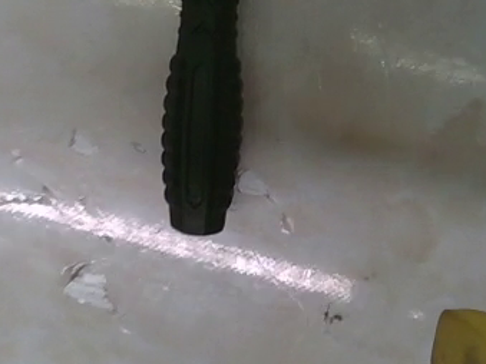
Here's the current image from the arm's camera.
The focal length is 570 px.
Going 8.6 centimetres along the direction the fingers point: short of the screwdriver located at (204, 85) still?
no
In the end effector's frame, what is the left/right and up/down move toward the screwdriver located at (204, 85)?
left by 0.1 centimetres, then up by 2.3 centimetres
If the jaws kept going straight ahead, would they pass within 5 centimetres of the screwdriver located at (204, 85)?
yes
